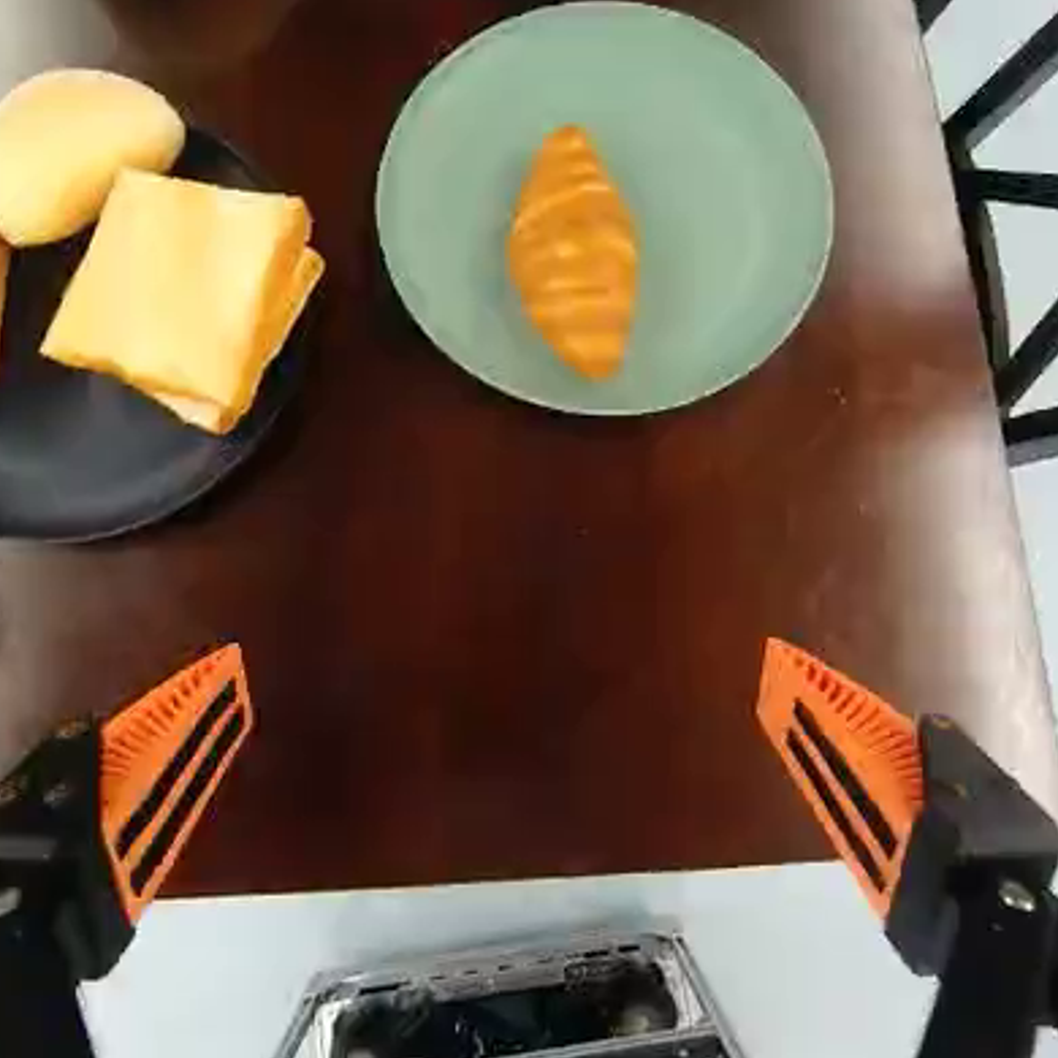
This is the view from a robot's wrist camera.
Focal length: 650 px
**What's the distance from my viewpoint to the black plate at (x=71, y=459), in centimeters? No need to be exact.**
approximately 36 cm

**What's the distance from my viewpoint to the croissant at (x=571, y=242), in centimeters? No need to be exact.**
approximately 33 cm

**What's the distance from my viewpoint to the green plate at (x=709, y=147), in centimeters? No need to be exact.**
approximately 38 cm

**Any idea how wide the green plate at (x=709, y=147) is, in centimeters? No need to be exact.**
approximately 25 cm

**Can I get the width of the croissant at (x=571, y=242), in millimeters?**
approximately 66 mm

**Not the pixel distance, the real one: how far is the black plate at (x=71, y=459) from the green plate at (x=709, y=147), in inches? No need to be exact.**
approximately 16 in

